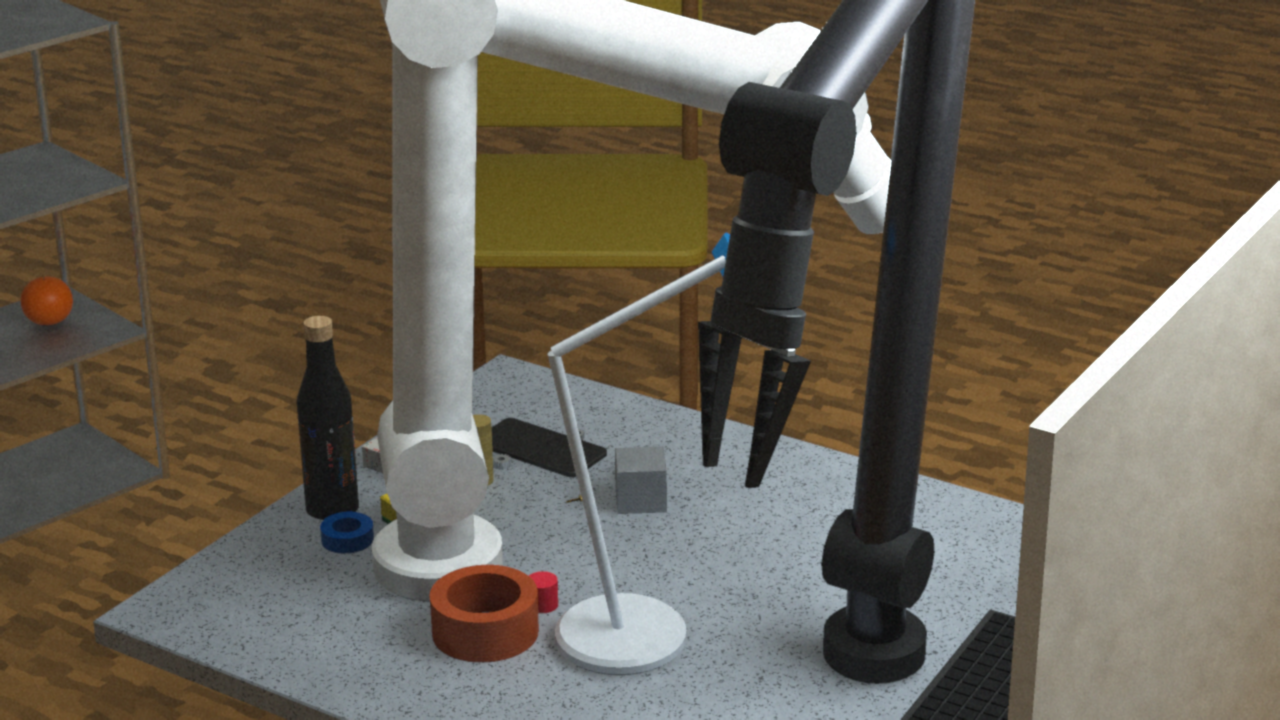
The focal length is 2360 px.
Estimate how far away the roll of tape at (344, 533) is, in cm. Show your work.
Physical size ≈ 5.8 cm
Edge pixels: (320, 533), (373, 533)
Apparent size = 373 - 320 = 53 px
Depth = focal length × physical size / apparent size = 2360 × 5.8 / 53 = 258.3 cm
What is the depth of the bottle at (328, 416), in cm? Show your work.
Physical size ≈ 5.9 cm
Edge pixels: (298, 419), (352, 415)
Apparent size = √((352 - 298)² + (419 - 415)²) = 54 px
Depth = focal length × physical size / apparent size = 2360 × 5.9 / 54 = 257.9 cm
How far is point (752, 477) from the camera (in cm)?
196.2
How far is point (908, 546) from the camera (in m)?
2.272
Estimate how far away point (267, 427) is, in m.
4.153
